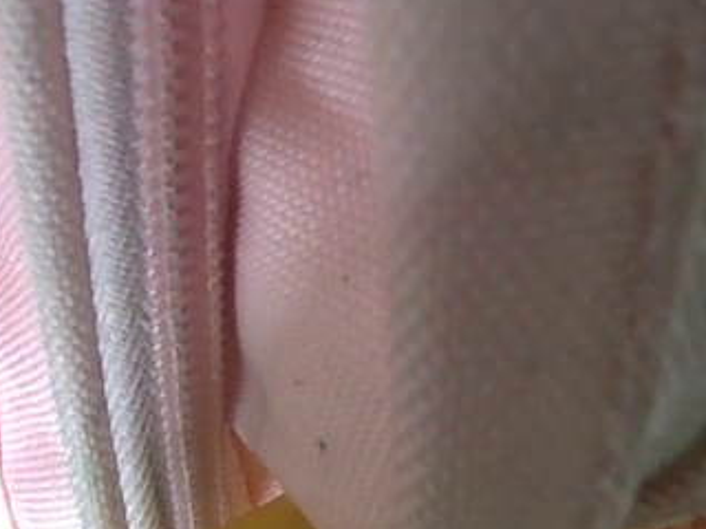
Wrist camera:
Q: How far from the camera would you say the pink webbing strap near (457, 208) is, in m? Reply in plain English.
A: The camera is separated from the pink webbing strap near (457, 208) by 0.055 metres.
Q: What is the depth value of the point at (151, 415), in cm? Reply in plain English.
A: Along the camera's viewing axis, the point at (151, 415) is 8.6 centimetres out.
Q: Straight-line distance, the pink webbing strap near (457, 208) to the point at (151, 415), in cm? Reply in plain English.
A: The pink webbing strap near (457, 208) and the point at (151, 415) sit about 4.4 centimetres from each other.
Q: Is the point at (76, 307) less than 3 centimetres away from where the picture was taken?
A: No
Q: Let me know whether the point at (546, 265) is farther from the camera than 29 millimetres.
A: Yes
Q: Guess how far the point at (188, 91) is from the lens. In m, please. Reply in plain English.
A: The point at (188, 91) is at a depth of 0.071 metres.
